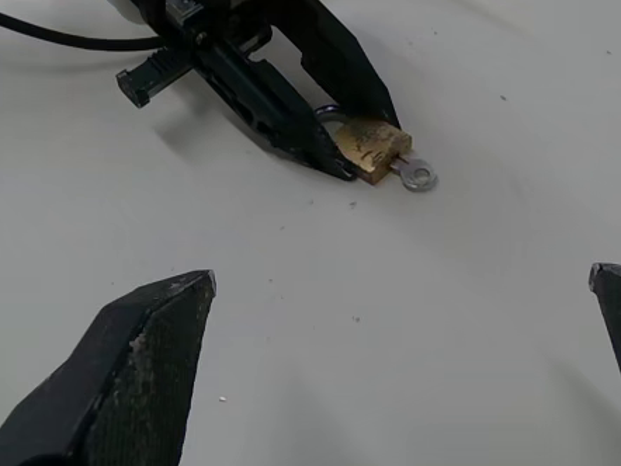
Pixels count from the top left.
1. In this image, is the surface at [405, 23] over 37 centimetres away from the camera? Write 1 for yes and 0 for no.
0
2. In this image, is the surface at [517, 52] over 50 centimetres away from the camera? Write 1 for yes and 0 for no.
0
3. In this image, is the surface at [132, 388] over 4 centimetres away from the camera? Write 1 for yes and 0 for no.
1
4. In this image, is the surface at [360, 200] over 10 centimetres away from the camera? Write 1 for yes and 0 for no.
1
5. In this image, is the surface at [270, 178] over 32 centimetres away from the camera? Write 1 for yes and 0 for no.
0
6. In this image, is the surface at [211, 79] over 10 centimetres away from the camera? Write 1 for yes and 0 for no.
1
